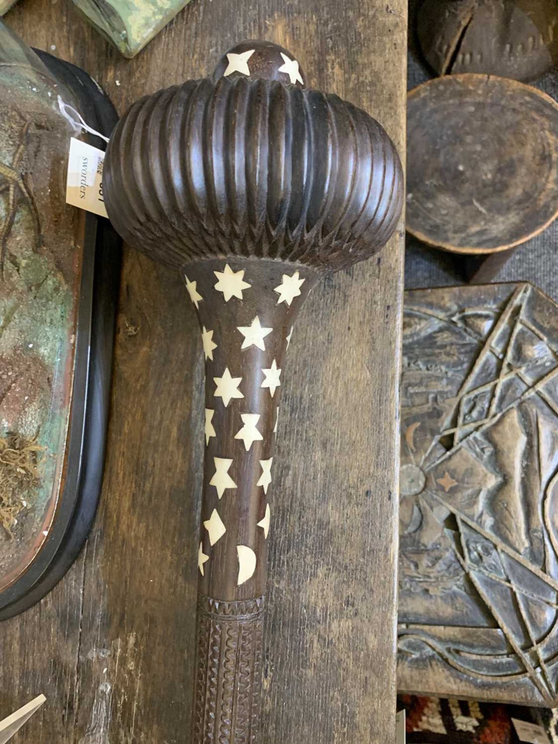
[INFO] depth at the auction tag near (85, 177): 30.8 cm.
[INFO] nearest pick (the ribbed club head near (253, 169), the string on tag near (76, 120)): The ribbed club head.
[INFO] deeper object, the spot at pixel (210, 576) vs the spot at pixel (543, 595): The spot at pixel (543, 595).
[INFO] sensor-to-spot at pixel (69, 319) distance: 30.6 cm.
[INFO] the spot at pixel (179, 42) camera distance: 34.0 cm.
